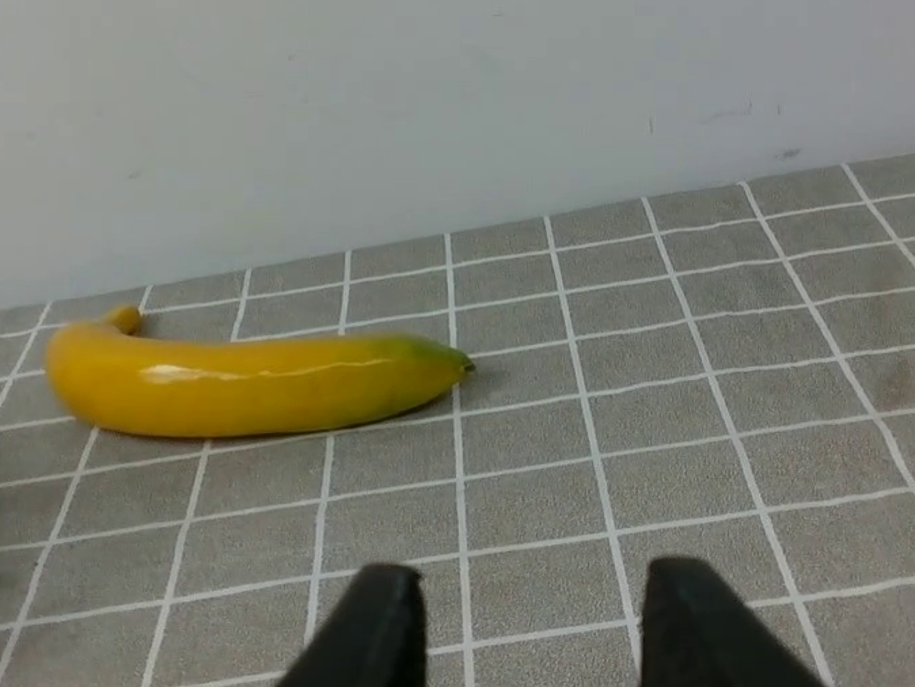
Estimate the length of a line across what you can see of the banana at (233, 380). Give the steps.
True size ~ 15.5 cm
Edge pixels: (45, 361), (427, 401)
Size in the image = sqrt((427 - 45)**2 + (401 - 361)**2) = 384 px
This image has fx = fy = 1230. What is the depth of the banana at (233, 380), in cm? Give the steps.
Depth = focal length * true size / size in the image = 1230 * 15.5 / 384 = 49.6 cm
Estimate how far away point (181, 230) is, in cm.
58.9
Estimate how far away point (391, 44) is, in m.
0.542
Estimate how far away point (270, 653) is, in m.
0.369
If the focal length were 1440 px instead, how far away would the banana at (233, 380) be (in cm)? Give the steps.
Depth = focal length * true size / size in the image = 1440 * 15.5 / 384 = 58.1 cm
